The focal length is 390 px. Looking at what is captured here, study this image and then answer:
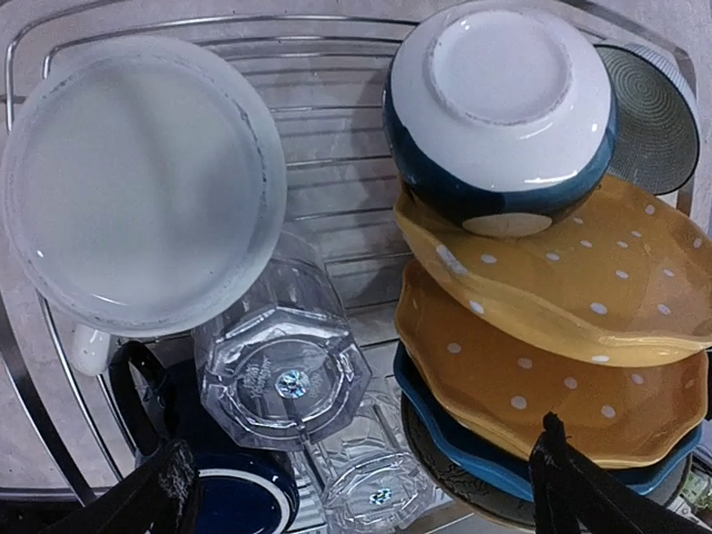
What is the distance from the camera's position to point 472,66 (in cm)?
13.0

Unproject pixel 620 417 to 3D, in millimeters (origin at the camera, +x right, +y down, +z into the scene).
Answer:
(128, 73, 152)

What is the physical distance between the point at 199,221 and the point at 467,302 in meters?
0.097

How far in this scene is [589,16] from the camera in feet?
0.871

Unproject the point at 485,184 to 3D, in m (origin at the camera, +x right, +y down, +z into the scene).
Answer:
(0.047, -0.031, 0.138)

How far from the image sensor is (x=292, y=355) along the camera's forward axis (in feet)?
0.469

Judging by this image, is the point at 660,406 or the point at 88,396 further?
the point at 88,396

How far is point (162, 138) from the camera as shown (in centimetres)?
10.4

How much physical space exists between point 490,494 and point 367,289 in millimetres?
157

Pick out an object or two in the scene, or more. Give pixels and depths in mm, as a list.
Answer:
- teal-and-white bowl [501, 111]: 126 mm
- navy mug [239, 506]: 156 mm
- upturned cream mug [139, 184]: 105 mm

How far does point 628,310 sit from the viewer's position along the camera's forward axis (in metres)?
0.135

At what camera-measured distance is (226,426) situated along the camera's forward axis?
14.0cm

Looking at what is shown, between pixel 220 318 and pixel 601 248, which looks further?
pixel 601 248

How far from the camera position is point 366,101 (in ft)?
0.758

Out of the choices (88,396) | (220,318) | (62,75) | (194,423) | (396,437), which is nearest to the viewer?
(62,75)

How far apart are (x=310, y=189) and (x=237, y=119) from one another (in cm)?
12.7

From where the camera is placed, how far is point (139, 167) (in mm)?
104

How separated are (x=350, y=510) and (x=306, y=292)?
0.400 ft
